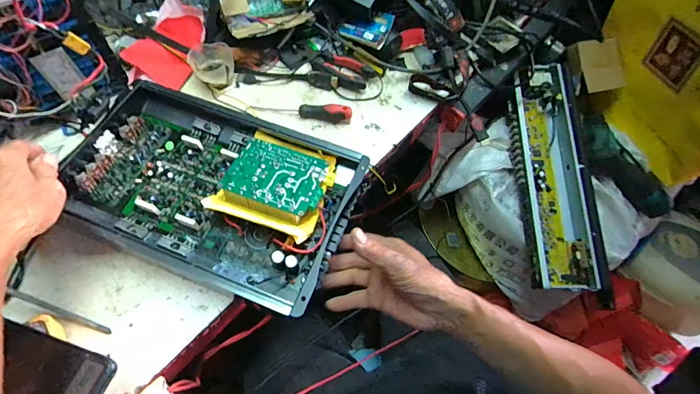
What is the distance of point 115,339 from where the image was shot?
0.408 metres

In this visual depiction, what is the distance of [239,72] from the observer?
598 mm

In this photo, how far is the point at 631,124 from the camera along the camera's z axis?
2.422 ft

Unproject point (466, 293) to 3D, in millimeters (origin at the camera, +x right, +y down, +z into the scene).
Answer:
(128, 105, 414)

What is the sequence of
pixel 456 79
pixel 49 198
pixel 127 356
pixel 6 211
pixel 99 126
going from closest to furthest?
pixel 6 211 → pixel 49 198 → pixel 127 356 → pixel 99 126 → pixel 456 79

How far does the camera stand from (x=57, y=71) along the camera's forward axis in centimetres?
48.5

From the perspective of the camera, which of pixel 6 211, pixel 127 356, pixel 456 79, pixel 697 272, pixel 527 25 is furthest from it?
pixel 697 272

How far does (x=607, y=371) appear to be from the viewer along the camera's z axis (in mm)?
418

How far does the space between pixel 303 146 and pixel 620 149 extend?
0.599 metres

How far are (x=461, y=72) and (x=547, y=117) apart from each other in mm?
250

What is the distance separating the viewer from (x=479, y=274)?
77.8 cm

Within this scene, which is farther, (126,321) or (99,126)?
(99,126)

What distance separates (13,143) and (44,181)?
0.062 metres

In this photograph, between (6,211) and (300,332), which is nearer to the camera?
(6,211)

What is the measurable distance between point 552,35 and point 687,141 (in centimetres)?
31.2

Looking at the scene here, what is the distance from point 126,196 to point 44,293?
137 mm

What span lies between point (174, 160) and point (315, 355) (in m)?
0.362

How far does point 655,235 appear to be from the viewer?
3.126 ft

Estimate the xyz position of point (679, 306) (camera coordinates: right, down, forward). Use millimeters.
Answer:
(810, 270, 929)

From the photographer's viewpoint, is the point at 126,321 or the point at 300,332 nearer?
the point at 126,321

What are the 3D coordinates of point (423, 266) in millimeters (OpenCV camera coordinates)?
(81, 78, 419)

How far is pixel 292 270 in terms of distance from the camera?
42.7 cm

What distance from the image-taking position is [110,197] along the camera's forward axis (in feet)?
1.566
